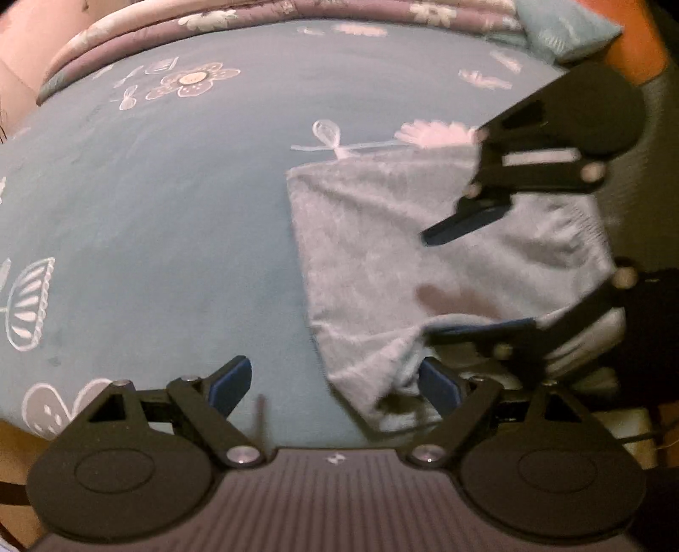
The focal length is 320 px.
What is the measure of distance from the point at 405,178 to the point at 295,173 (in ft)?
0.309

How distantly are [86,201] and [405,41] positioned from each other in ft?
2.372

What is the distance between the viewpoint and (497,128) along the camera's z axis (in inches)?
6.53

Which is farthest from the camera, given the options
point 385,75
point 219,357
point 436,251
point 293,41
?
point 293,41

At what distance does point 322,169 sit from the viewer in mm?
257

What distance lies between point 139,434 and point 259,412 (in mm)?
120

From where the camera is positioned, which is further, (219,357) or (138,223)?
(138,223)

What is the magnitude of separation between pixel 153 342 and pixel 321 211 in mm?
159

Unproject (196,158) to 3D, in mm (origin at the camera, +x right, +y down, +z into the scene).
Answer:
(-152, -138, 294)

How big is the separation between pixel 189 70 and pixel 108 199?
1.260 ft

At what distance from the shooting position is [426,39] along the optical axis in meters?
0.599

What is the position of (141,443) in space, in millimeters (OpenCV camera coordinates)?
(-46, 36, 56)

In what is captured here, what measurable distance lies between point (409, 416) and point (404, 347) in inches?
1.57

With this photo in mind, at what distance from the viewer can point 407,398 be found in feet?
0.554

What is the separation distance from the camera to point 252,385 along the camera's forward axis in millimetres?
182

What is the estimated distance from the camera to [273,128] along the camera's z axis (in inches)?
12.65

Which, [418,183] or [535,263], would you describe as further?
[418,183]

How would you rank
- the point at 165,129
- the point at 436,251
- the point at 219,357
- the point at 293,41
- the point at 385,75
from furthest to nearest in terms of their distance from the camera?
the point at 293,41
the point at 385,75
the point at 165,129
the point at 436,251
the point at 219,357

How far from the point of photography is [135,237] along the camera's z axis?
0.783ft

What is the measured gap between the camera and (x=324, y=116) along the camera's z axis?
33.8cm

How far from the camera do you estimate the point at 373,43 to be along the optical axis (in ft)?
1.760

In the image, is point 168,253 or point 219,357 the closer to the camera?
point 219,357

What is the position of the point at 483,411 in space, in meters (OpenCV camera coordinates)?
(0.040, 0.034, 0.077)
